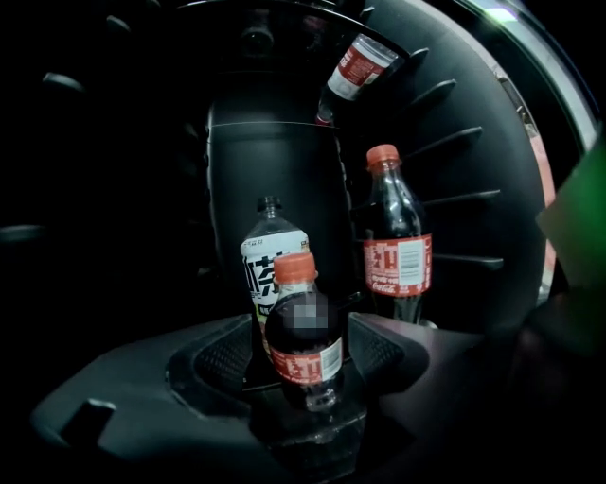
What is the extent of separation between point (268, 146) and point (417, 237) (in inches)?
11.66

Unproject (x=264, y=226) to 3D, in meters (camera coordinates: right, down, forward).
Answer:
(-0.044, -0.019, 0.159)

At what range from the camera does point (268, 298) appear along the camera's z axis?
148mm

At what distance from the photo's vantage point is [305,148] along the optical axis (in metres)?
0.275

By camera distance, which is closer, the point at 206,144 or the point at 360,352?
the point at 360,352

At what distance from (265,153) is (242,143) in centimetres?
5.1

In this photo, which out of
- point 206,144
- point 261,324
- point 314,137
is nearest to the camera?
point 261,324

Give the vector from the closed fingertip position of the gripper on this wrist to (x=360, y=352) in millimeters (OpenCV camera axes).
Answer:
(26, 13, -39)

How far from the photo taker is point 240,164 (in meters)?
0.241

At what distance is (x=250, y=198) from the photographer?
0.819 ft

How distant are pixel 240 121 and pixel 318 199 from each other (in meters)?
0.238

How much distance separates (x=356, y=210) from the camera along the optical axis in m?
0.297

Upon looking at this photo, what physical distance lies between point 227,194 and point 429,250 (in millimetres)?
296

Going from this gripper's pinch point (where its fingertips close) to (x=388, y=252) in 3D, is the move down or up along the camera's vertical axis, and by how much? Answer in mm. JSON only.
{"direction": "up", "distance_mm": 45}

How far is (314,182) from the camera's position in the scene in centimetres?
28.6

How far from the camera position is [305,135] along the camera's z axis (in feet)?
0.895

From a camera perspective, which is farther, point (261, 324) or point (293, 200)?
point (293, 200)

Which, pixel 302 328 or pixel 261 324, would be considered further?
pixel 261 324

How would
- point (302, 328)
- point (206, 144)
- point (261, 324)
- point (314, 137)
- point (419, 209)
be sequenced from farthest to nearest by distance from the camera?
point (314, 137) → point (206, 144) → point (261, 324) → point (419, 209) → point (302, 328)

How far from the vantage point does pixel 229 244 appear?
241 mm

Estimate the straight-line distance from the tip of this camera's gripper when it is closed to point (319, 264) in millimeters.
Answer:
189

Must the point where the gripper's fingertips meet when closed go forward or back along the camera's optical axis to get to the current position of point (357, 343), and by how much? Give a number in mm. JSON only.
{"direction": "back", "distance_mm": 36}

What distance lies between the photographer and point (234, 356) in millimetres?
63

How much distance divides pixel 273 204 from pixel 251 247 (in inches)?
2.37

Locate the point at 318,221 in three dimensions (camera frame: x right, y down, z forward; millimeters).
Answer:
(32, -44, 293)

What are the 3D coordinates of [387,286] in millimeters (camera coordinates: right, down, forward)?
(71, 37, 107)

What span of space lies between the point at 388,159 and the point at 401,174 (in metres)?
0.018
